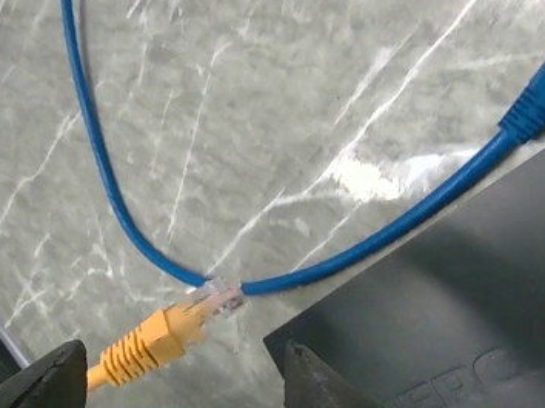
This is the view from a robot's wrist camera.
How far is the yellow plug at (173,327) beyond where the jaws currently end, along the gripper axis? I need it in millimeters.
11 millimeters
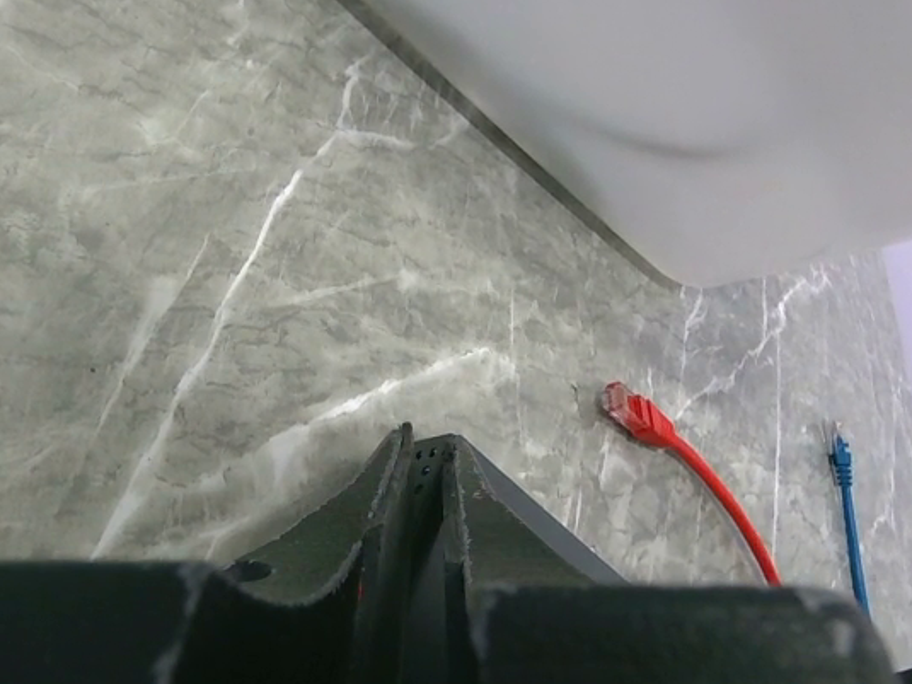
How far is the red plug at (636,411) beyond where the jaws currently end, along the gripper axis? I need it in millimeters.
75 millimeters
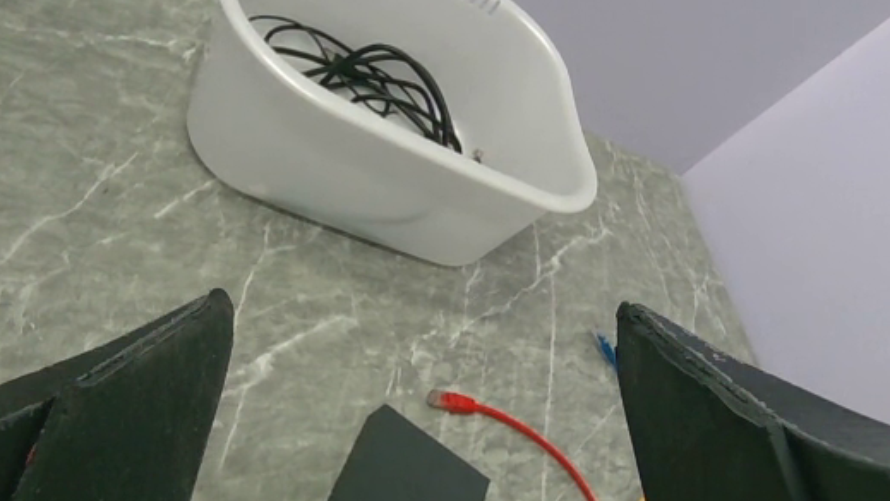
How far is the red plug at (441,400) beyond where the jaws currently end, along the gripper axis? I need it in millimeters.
157 millimeters
